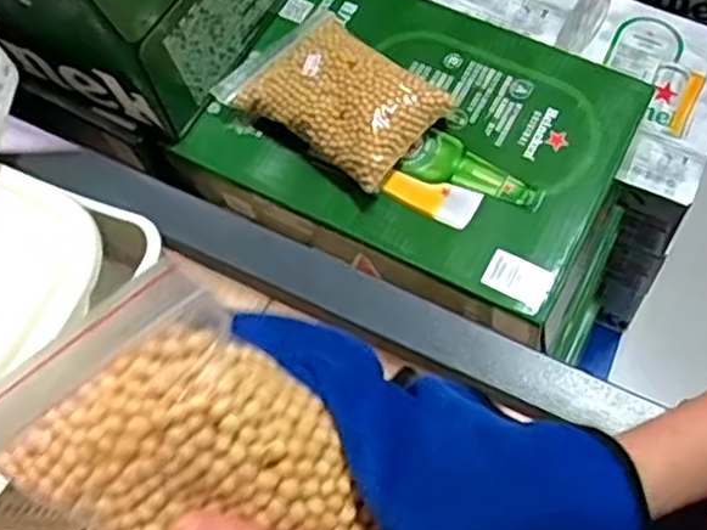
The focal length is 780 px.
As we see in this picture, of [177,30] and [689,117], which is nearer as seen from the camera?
[177,30]

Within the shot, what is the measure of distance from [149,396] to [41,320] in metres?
0.312

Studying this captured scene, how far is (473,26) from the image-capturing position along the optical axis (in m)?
0.688

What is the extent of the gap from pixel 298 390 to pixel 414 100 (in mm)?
358

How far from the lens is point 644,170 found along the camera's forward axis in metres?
0.821

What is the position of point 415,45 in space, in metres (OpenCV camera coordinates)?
(0.057, -0.201, 0.695)

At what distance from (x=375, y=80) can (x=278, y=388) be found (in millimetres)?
376

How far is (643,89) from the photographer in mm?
628

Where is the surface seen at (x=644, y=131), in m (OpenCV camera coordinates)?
(0.329, -0.150, 0.837)

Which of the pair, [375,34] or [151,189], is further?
[375,34]

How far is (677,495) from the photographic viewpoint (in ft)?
1.077

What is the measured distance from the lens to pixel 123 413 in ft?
0.954

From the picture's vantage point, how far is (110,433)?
11.50 inches

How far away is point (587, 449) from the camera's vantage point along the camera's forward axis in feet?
1.047

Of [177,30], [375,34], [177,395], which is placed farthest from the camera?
[375,34]

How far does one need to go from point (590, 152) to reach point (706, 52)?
0.368 metres

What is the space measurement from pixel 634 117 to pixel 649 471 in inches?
14.73

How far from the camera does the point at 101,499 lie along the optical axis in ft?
0.974

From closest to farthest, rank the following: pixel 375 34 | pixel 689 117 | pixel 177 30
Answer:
pixel 177 30 → pixel 375 34 → pixel 689 117

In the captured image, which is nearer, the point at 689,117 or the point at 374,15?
the point at 374,15

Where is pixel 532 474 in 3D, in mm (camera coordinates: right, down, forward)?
(69, 79, 302)

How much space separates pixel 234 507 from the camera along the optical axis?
0.974 feet

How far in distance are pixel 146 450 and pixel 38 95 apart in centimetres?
53.3
